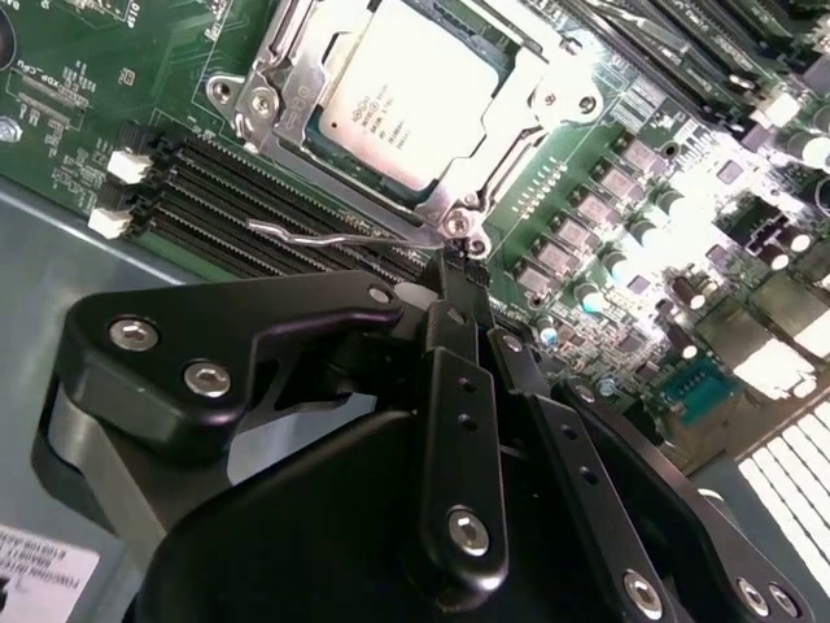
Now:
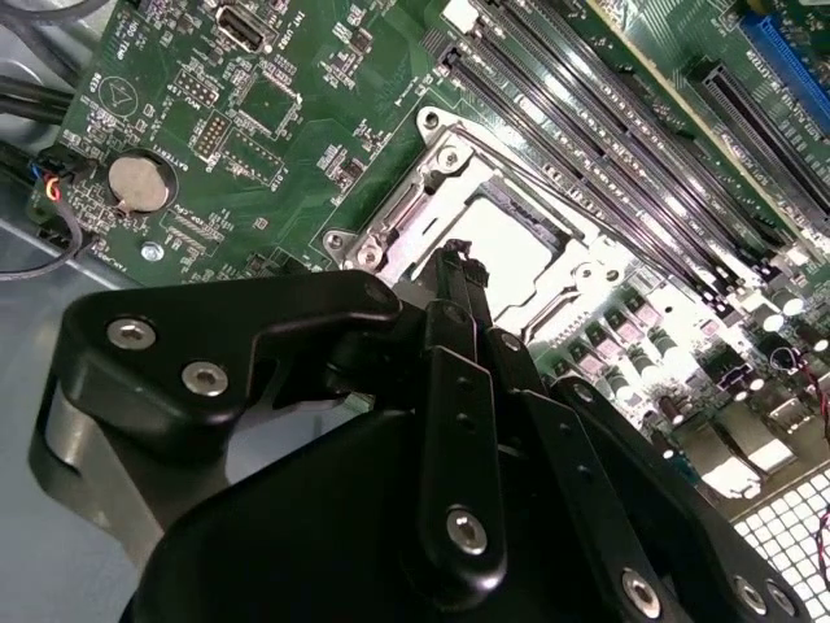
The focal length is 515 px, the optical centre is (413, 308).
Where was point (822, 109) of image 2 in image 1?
out of view
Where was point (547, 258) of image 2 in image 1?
[494, 82]
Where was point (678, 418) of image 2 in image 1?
[699, 299]
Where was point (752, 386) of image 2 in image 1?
[794, 245]
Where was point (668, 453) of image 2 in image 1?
[690, 351]
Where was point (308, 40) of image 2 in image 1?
out of view
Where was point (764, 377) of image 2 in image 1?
[810, 234]
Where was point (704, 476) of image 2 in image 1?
[739, 370]
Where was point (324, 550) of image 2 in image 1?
on the gripper
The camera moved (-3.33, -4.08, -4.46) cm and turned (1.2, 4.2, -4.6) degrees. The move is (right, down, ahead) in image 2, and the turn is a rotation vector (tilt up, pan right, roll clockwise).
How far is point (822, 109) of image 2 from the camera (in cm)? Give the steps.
In image 1: out of view, so can't triangulate
Depth ≈ 16.9 cm
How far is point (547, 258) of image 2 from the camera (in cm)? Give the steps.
In image 1: (494, 82)
Lens distortion: small
Corrected for the turn = (494, 82) rotated by (-1.2, -4.2, 4.6) degrees = (472, 102)
Parallax in y = 102 − 258 = -156 px
Pixels from centre = 102 − 308 = -206 px
Depth = (focal length × move down − pixels from centre × move ahead) / parallax = (515 × (-4.08) − (-206) × (-4.46)) / (-156) = (-2101.2 − 918.76) / (-156) = -3019.96 / (-156) = 19.4 cm
